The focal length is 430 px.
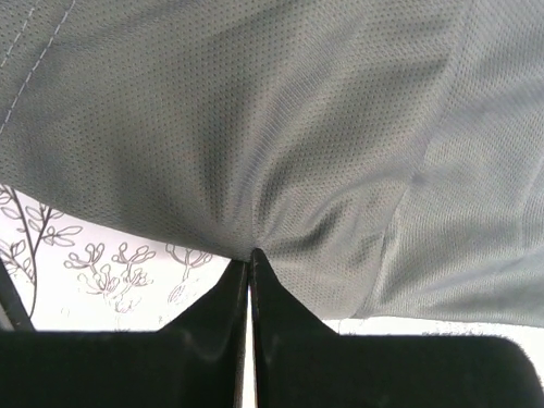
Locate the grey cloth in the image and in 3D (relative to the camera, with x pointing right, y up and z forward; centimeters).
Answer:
(263, 100), at (-0.2, 2.9, 11.9)

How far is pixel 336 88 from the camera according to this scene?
125 mm

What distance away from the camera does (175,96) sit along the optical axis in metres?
0.115

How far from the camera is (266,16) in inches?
4.23

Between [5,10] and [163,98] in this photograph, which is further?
[163,98]

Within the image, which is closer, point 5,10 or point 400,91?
point 5,10

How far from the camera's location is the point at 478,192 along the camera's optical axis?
0.534ft

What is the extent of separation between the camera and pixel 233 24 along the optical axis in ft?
0.353

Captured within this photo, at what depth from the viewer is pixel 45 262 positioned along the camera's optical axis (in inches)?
5.52

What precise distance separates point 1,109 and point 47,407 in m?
0.099

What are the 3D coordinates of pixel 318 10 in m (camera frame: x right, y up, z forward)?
(0.012, 0.050, 0.109)

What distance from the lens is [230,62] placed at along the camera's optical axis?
0.370ft

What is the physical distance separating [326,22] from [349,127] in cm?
3.2

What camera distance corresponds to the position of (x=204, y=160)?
0.127 meters

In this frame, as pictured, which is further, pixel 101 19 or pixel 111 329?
pixel 111 329

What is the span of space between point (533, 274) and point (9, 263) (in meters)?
0.214

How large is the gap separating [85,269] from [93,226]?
0.77 inches

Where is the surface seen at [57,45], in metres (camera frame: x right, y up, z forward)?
(-0.052, 0.039, 0.101)
